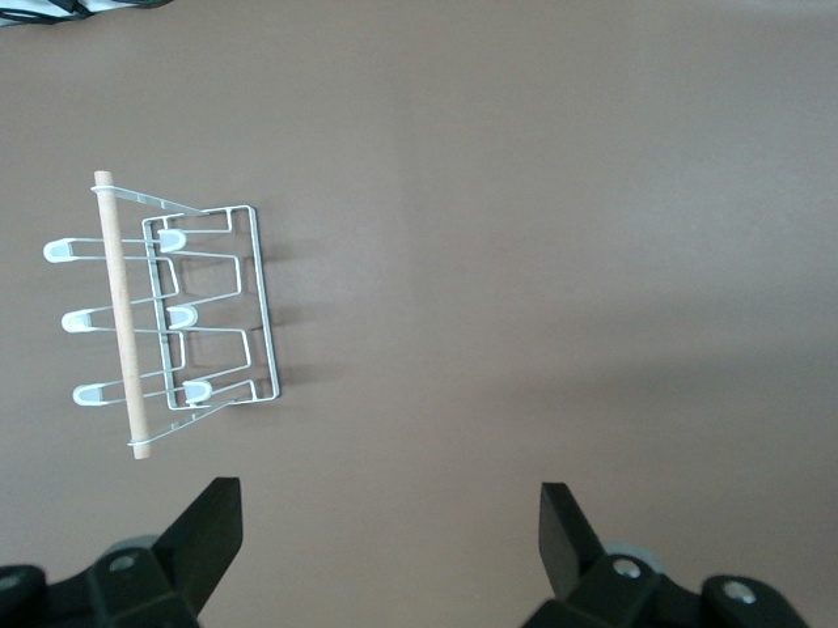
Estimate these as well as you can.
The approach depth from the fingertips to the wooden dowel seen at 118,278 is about 10.6 in.
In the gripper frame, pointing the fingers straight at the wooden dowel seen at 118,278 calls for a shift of 9.8 in left and 2.9 in up.
